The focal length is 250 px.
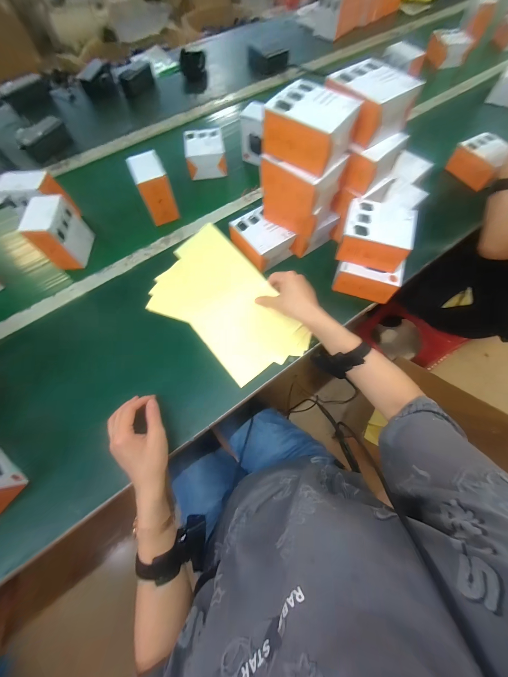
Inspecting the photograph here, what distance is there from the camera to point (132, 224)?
0.75 m

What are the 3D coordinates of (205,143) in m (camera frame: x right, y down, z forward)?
(-0.129, -0.523, 0.662)

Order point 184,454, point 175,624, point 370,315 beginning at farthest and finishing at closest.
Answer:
point 370,315
point 184,454
point 175,624

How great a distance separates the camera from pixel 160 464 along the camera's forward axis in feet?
1.23

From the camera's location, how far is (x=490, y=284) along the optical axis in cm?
65.7

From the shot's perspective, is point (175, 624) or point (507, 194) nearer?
point (175, 624)

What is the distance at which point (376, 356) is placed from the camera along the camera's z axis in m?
0.42

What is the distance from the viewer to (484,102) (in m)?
0.81

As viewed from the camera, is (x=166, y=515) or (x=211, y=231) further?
(x=211, y=231)

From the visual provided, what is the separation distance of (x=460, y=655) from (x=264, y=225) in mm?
579

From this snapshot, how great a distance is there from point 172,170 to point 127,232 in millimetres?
227

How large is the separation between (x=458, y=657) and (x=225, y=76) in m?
1.51

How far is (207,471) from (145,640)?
274 mm

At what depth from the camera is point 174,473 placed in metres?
0.59

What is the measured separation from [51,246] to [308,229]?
1.761ft

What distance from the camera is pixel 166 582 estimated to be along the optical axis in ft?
1.15

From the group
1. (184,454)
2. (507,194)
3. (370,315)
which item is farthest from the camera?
(370,315)

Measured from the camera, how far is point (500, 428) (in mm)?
801

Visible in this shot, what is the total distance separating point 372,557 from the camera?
21.6 cm

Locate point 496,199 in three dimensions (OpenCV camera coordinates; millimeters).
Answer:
(442, -253, 451)

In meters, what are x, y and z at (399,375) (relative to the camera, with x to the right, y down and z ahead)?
(0.240, 0.062, 0.408)

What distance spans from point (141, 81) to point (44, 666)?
207.9 cm
